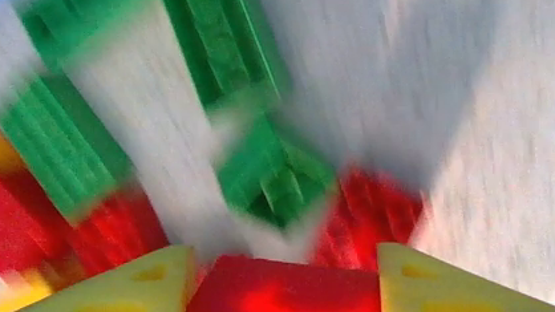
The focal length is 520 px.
<question>Tapping the small green plastic brick located at (79, 163) on its right edge sends it which way, away from the centre or toward the centre of the image?</question>
<answer>away from the centre</answer>
<question>A curtain drawn across the picture starting from the left side would cover which first, the small green plastic brick located at (79, 163) or the green lego located at (223, 32)?</question>
<answer>the small green plastic brick</answer>
<question>Printing this photo line by line beginning at the top, would the small green plastic brick located at (79, 163) start printing earlier than the green lego located at (223, 32)?</question>
<answer>no</answer>
